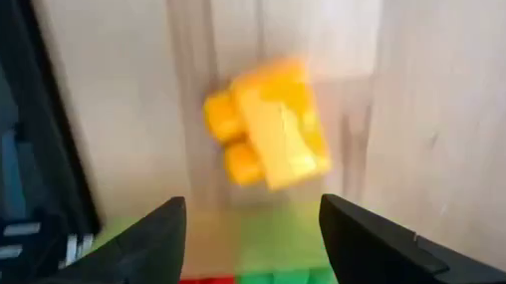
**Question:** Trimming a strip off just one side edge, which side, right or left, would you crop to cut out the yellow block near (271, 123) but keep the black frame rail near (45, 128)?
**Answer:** right

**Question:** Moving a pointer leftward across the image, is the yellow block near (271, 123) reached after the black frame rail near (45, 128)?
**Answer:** no

